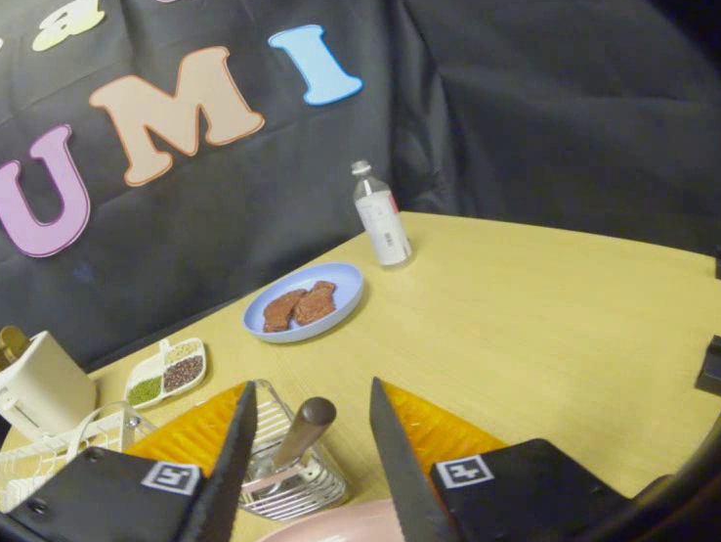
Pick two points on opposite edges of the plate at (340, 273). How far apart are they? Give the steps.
True size ≈ 21.0 cm
Edges: (246, 328), (362, 279)
Size in the image = √((362 − 246)² + (328 − 279)²) = 126 px
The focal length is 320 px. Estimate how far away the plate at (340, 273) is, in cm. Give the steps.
Depth = focal length × true size ÷ size in the image = 320 × 21.0 ÷ 126 = 53.3 cm
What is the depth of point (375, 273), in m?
0.570
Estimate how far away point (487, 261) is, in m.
0.456
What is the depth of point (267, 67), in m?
0.676
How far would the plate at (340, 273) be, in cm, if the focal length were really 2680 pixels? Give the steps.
Depth = focal length × true size ÷ size in the image = 2680 × 21.0 ÷ 126 = 446.7 cm
